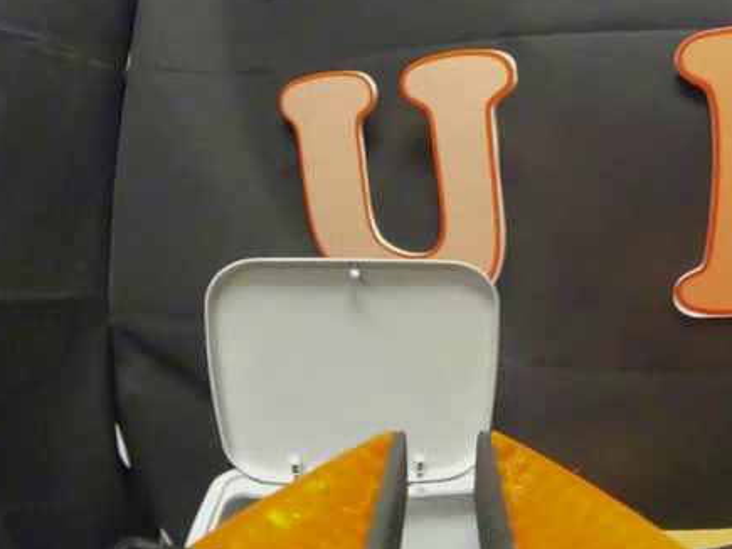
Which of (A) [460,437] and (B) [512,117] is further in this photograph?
(B) [512,117]

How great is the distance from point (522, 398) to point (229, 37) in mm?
719

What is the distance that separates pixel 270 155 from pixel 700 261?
1.860 feet

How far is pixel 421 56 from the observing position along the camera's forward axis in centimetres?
58.3

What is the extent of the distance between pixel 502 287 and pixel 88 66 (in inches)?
28.85

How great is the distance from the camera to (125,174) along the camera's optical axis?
78.9 centimetres

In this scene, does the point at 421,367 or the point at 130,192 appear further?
the point at 130,192

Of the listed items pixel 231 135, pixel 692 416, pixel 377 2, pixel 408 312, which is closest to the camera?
pixel 408 312

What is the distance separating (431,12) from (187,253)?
507mm

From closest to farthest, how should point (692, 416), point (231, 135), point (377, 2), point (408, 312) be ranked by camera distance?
1. point (408, 312)
2. point (692, 416)
3. point (377, 2)
4. point (231, 135)

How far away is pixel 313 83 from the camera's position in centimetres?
65.9

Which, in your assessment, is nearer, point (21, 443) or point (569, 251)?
point (569, 251)

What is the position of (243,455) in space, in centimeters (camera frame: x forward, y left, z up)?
(39.0, 9.6, -16.1)

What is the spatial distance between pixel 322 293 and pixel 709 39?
460 millimetres

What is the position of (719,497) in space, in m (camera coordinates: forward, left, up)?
(0.536, -0.429, -0.360)

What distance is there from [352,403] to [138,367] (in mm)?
560

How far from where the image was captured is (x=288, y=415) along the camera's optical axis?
1.267 ft

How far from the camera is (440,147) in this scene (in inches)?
22.33

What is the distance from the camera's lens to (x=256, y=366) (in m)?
0.370

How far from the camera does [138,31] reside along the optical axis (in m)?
0.775

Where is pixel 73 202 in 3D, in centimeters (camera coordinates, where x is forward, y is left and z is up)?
(73.7, 45.3, 10.0)

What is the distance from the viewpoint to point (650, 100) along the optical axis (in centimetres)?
45.7

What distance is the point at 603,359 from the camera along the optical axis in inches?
21.56
